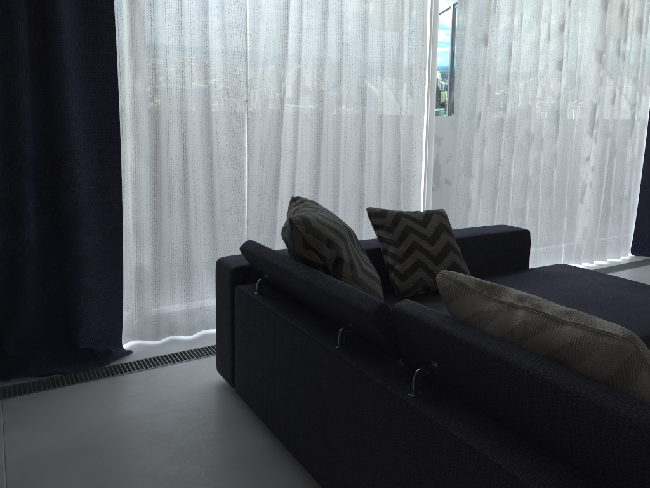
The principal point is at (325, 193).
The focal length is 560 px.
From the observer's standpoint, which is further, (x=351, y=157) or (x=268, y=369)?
(x=351, y=157)

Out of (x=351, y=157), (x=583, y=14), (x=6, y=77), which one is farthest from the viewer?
(x=583, y=14)

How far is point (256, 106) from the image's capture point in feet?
8.91

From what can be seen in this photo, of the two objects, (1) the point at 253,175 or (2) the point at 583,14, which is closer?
(1) the point at 253,175

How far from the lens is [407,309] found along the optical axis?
4.26 ft

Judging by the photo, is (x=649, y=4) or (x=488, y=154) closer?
(x=488, y=154)

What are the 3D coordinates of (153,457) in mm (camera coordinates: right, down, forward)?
(-524, 808, 1718)

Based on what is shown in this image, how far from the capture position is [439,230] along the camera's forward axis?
7.93 ft

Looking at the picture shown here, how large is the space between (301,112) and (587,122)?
2.22 metres

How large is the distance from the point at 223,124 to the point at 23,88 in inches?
33.4

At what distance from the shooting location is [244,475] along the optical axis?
164cm

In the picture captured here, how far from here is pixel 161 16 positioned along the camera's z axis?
2464mm

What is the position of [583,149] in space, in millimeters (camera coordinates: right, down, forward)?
(1825, -316, 3955)

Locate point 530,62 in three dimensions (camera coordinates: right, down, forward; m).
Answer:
(1.31, -0.84, 3.57)

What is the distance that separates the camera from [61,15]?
215 cm

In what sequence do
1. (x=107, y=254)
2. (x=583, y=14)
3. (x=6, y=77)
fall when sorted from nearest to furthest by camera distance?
(x=6, y=77), (x=107, y=254), (x=583, y=14)

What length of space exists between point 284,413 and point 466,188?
6.82ft

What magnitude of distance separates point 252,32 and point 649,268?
3.35 m

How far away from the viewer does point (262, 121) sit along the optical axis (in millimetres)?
2778

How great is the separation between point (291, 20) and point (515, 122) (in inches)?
64.2

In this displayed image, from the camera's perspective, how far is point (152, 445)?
1783 mm

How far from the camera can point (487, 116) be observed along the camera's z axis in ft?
11.3

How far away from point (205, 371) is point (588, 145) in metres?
3.05
